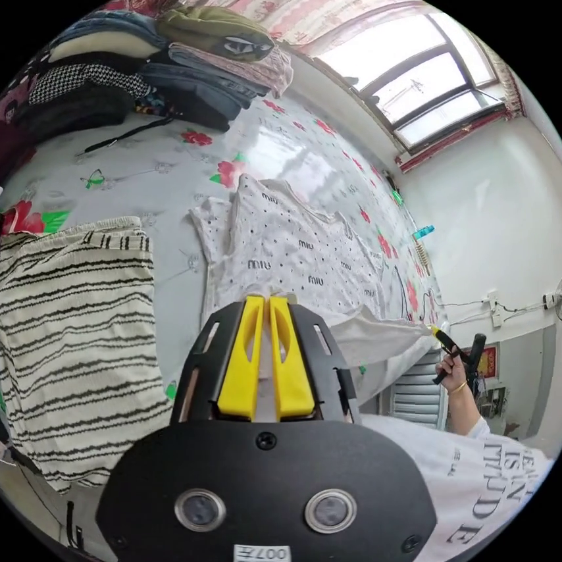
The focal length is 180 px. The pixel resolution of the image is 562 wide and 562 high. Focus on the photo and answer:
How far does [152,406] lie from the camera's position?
0.129m

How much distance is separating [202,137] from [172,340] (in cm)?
49.4

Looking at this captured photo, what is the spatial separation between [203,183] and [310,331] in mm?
377

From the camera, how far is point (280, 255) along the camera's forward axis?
392mm

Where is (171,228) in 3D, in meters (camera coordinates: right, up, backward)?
(-0.180, 0.091, -0.271)

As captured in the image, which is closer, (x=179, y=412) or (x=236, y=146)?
(x=179, y=412)

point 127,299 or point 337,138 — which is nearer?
point 127,299

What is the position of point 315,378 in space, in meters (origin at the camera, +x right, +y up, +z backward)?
(0.015, -0.039, -0.069)

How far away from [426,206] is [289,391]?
2.384 metres

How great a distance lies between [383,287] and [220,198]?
2.136 ft

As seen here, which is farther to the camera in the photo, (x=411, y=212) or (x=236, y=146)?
(x=411, y=212)

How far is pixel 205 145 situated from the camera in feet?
1.246

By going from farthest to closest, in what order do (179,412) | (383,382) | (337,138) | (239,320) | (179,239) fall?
(337,138) > (383,382) > (179,239) > (239,320) > (179,412)

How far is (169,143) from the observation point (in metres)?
0.319

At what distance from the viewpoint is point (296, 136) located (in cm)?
70.4

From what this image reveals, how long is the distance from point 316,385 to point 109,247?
11.02 inches

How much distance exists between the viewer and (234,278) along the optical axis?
30.8 centimetres

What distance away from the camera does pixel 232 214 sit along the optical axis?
34.9 centimetres

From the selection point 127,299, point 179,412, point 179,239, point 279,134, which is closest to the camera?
point 179,412

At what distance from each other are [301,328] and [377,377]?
552 mm

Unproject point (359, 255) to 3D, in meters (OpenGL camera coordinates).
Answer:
(0.267, 0.091, -0.602)

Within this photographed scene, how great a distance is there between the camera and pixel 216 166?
0.374m

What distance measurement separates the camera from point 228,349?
78 mm
